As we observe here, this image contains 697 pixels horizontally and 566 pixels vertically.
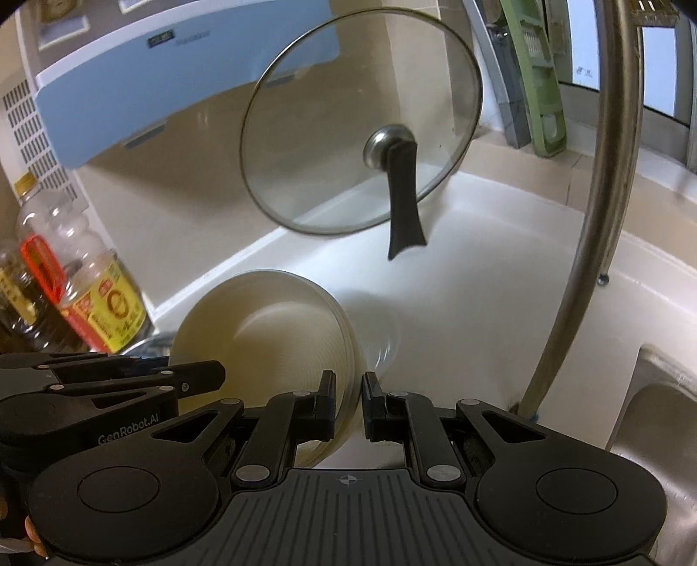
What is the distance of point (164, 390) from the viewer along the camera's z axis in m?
0.13

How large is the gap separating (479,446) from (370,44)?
522mm

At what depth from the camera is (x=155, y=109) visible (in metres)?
0.21

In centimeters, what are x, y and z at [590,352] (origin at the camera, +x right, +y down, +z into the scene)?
(25.9, 5.4, 27.3)

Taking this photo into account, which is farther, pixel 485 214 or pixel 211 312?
pixel 485 214

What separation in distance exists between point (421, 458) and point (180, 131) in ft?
1.22

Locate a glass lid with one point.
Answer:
(362, 122)

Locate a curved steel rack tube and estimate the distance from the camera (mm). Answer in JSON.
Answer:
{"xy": [610, 196], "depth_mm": 100}

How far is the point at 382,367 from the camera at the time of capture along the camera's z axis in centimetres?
31.8

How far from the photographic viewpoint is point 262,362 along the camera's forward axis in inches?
7.18

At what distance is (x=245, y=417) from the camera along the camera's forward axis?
86 millimetres

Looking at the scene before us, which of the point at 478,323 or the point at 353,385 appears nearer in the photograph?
the point at 353,385

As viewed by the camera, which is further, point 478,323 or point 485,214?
point 485,214

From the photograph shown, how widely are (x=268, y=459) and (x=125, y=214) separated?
1.140ft

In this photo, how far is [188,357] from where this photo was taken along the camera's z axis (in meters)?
0.17

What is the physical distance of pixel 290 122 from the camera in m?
0.37

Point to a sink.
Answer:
[662,414]

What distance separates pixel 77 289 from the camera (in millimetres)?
313

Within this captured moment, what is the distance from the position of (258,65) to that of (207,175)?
0.480 feet

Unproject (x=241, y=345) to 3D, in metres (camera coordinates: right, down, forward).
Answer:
(-0.062, 0.026, 0.186)
